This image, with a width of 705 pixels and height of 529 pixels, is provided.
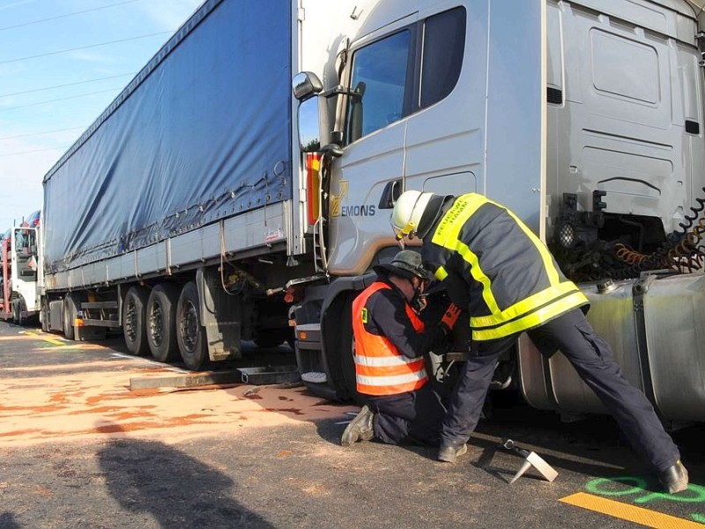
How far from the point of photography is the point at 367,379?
4.05 meters

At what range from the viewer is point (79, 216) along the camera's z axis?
12.2 meters

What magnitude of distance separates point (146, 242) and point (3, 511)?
608 centimetres

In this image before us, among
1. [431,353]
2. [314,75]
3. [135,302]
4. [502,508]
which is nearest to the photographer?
[502,508]

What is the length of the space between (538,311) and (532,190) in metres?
0.68

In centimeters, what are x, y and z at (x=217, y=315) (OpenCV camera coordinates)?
(-146, 55, 723)

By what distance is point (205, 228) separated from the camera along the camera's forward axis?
23.1 feet

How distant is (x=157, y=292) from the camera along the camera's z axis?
8734mm

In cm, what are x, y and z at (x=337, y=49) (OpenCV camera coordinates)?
(-11, -169, 525)

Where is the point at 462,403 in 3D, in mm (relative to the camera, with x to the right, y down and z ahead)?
(583, 738, 3547)

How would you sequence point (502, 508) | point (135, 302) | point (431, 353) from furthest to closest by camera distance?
point (135, 302) → point (431, 353) → point (502, 508)

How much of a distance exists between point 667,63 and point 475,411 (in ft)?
9.43

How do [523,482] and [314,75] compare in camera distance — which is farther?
[314,75]

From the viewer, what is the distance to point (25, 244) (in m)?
18.1

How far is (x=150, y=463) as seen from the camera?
3.86m

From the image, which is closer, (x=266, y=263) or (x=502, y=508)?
(x=502, y=508)

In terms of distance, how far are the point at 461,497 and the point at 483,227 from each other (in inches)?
50.9

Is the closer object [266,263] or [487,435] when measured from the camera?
[487,435]

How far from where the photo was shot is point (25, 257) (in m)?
18.3

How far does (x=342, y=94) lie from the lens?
4902 mm

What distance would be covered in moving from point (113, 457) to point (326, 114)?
2745 millimetres

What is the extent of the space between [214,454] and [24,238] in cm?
1648

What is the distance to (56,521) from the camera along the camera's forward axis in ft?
9.62
